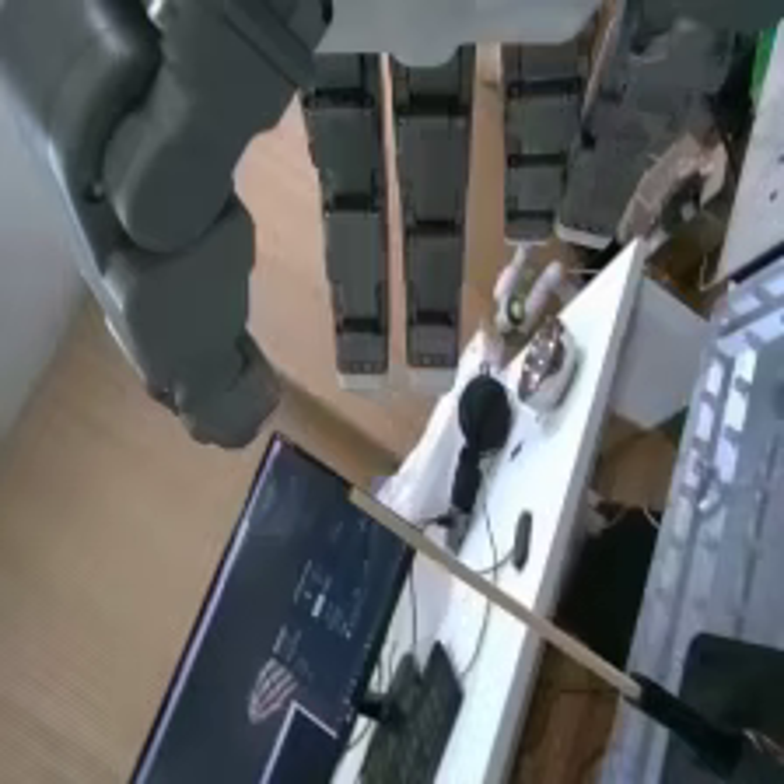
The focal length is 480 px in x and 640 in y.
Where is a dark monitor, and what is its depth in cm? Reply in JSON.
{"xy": [278, 659], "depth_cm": 88.1}
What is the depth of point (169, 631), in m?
2.437
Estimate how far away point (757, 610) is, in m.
0.226
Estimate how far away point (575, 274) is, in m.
2.827
